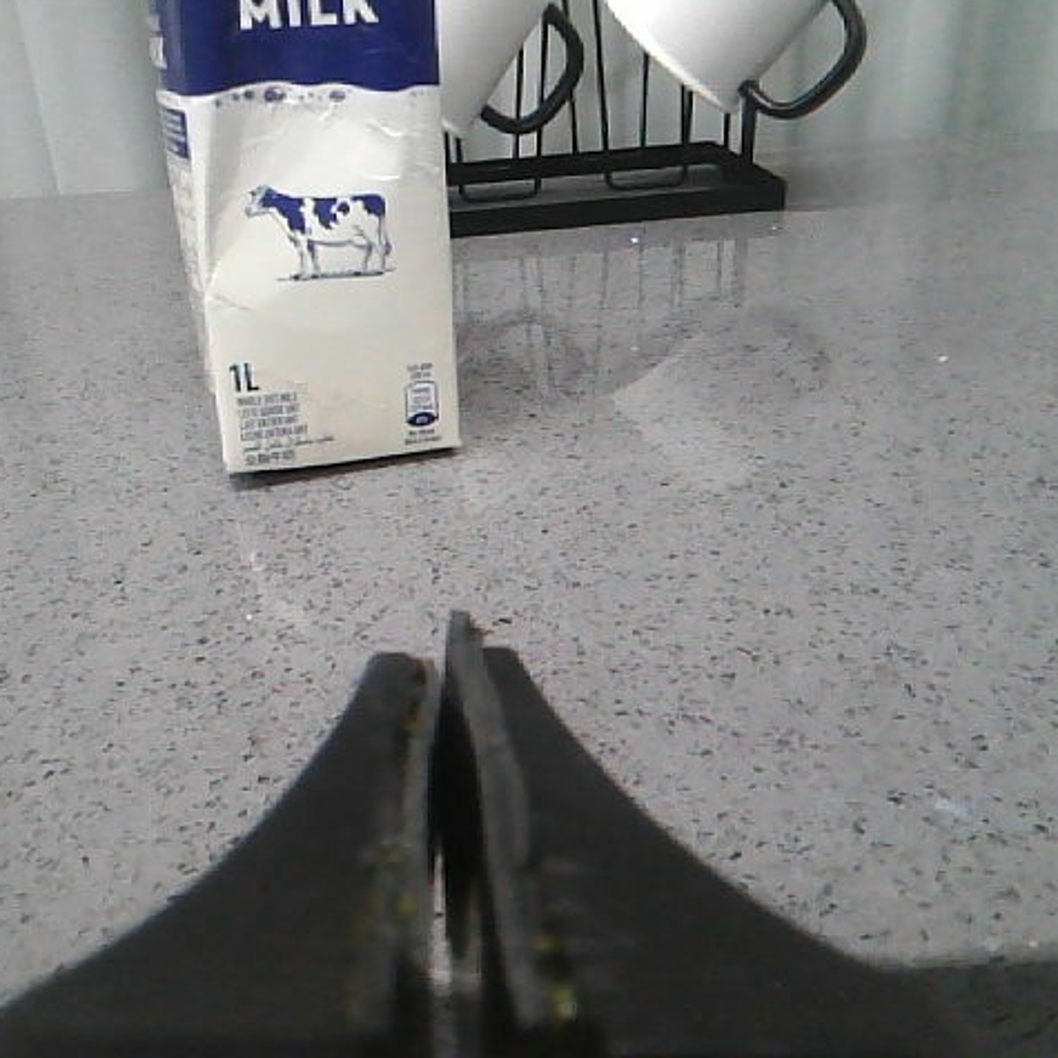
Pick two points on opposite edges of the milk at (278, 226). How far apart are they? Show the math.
Real span ~ 7.5 cm
Endpoints: (181, 232), (445, 217)
Apparent span = sqrt((445 - 181)**2 + (232 - 217)**2) = 264 px
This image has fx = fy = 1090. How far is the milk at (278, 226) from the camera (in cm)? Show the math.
Distance = focal length * real span / apparent span = 1090 * 7.5 / 264 = 31.0 cm
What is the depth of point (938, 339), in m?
0.41
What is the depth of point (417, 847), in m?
0.08
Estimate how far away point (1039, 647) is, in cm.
24.0
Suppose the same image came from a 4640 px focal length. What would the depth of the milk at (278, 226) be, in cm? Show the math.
Distance = focal length * real span / apparent span = 4640 * 7.5 / 264 = 131.8 cm
